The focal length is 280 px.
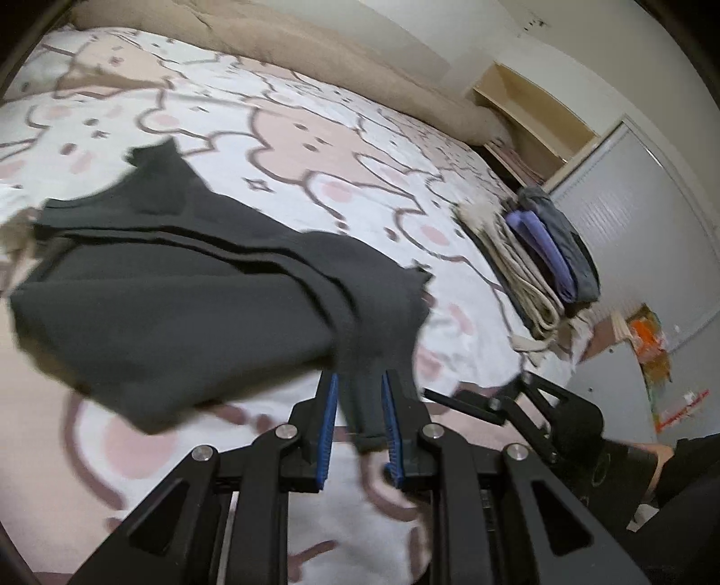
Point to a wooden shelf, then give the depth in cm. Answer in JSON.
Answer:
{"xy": [531, 104], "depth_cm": 116.6}

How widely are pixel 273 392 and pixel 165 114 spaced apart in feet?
1.385

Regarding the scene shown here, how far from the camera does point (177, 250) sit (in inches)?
6.64

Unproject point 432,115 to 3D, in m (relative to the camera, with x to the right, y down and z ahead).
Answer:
(0.350, -0.893, 1.022)

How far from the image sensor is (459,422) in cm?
22.2

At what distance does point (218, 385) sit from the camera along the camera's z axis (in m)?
0.133

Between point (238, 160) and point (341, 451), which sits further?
point (238, 160)

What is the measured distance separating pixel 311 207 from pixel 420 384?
215 mm

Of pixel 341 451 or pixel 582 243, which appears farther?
pixel 582 243

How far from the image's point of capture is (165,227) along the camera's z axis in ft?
0.557

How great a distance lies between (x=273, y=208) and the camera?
259 mm

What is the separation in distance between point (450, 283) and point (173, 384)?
33.3 centimetres

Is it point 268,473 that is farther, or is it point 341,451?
point 341,451

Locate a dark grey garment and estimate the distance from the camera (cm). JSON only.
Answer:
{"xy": [180, 297], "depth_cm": 14.4}

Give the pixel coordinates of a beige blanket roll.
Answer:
(315, 59)

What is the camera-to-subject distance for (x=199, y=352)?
0.434 ft

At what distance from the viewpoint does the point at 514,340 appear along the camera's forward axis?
356 millimetres

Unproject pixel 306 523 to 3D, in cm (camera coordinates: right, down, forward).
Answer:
(-2.9, 12.3, 11.9)

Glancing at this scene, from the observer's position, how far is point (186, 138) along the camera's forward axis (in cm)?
25.3

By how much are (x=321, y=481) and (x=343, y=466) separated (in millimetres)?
101
